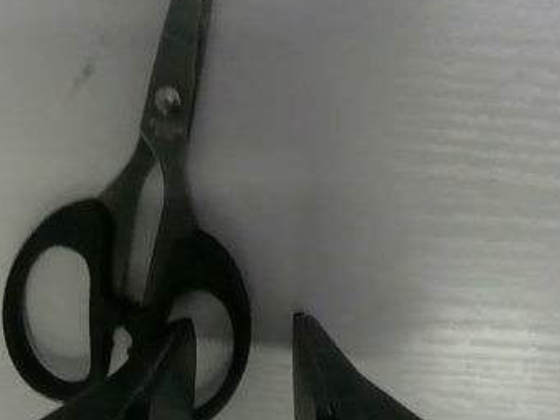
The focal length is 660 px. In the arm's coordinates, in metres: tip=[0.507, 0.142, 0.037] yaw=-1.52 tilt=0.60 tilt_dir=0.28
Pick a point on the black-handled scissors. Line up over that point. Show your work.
Black-handled scissors: pixel (94, 227)
Going straight down, the gripper lands at: (244, 326)
Gap right in the picture ≈ -0.033 m
Gap up in the picture ≈ 0.024 m
Picture right, in the arm's axes = (cos(yaw), sin(yaw)) = (cos(-1.52), sin(-1.52)) = (0.051, -0.999)
Picture up, in the arm's axes = (-sin(yaw), cos(yaw)) = (0.999, 0.051)
Move = gap right × picture right + gap up × picture up = -0.033 × (0.051, -0.999) + 0.024 × (0.999, 0.051) = (0.022, 0.034) m
New position = tip + move = (0.507, 0.142) + (0.022, 0.034) = (0.529, 0.176) m
Length of the move = √(0.022² + 0.034²) = 0.040 m
Lined up before moving (within 0.02 m)? 0.040 ≥ 0.02, so no
